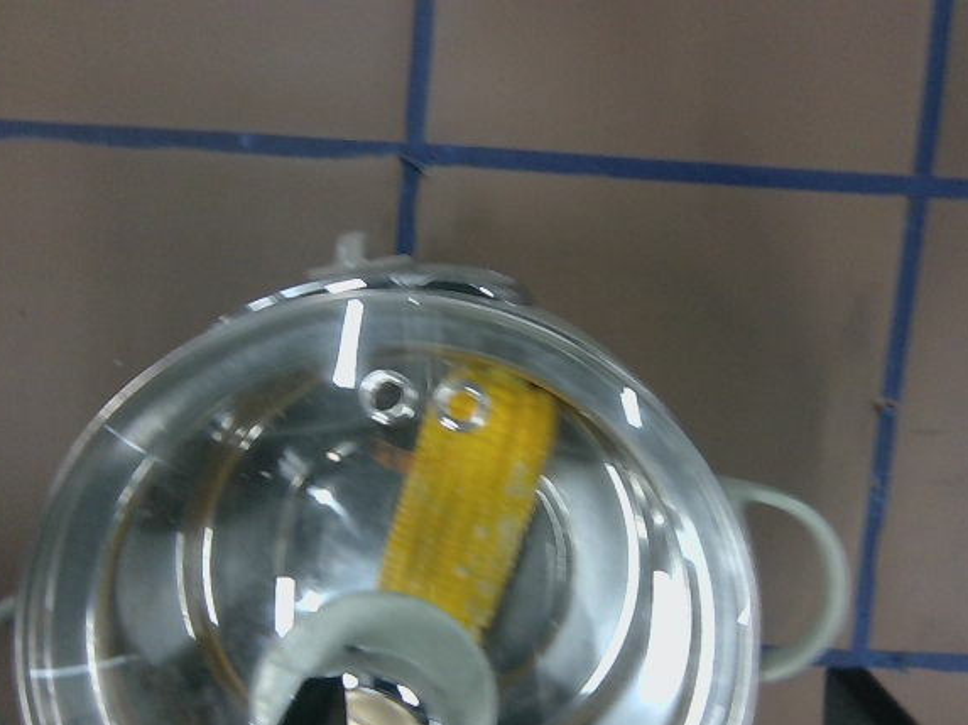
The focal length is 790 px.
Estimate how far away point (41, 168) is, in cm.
38.4
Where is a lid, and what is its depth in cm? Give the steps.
Pixel: (423, 440)
Opposite edges: (41, 538), (742, 538)
Apparent size = 742 − 41 = 701 px
Real size ≈ 25.9 cm
Depth = focal length × real size / apparent size = 790 × 25.9 / 701 = 29.2 cm
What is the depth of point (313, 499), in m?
0.365
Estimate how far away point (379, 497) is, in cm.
36.8
